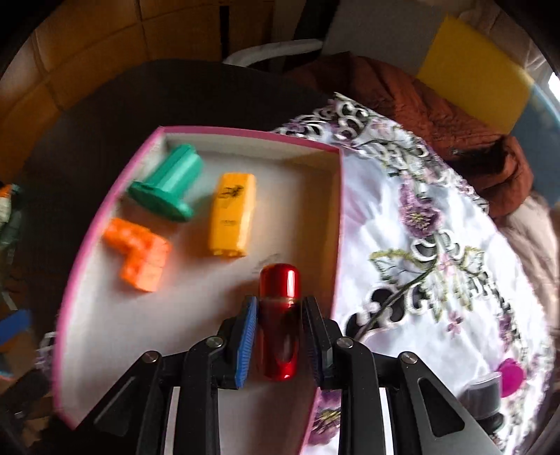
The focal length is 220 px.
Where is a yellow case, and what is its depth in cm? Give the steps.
Position in the image: (236, 191)
Opposite edges: (212, 211), (252, 216)
Size in the image = sqrt((252 - 212)^2 + (216 - 211)^2) = 40 px
Physical size: about 2.7 cm
Distance = focal length * physical size / size in the image = 220 * 2.7 / 40 = 14.8 cm
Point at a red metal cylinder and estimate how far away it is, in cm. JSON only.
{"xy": [279, 283], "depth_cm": 12.3}
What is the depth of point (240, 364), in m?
0.071
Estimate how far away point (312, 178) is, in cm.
19.1
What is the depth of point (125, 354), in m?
0.117
